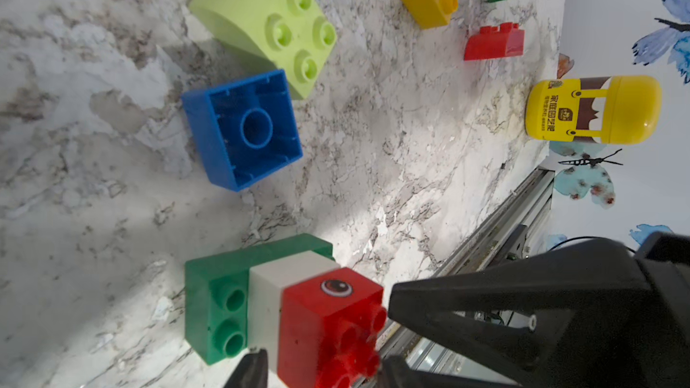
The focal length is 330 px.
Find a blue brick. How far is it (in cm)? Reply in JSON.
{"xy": [240, 116], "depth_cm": 10.9}
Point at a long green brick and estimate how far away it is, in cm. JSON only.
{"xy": [214, 275], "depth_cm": 11.7}
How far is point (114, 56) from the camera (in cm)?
10.1
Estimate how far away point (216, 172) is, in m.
0.12
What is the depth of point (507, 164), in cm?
41.2
